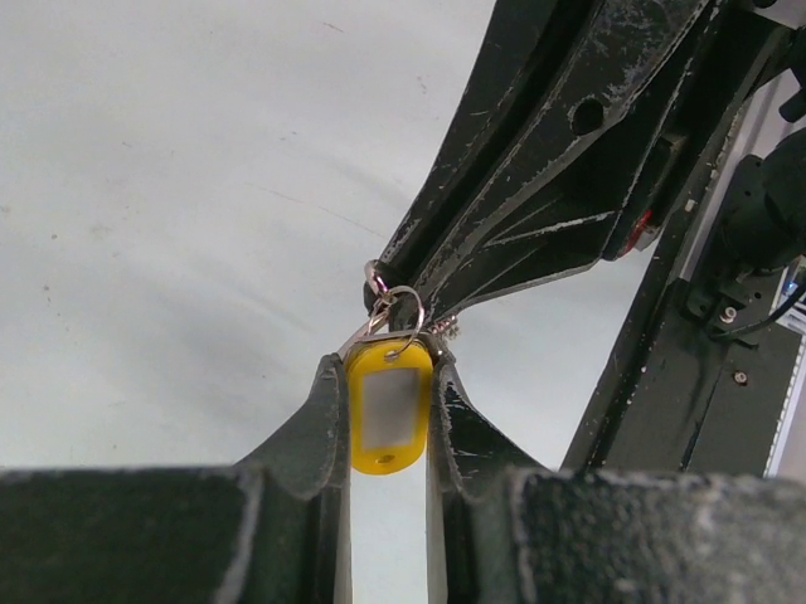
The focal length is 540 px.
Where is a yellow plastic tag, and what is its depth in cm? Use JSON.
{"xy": [389, 383], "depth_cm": 12.0}
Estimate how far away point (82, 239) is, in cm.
45.4
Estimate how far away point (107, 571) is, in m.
0.031
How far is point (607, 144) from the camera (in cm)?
15.8
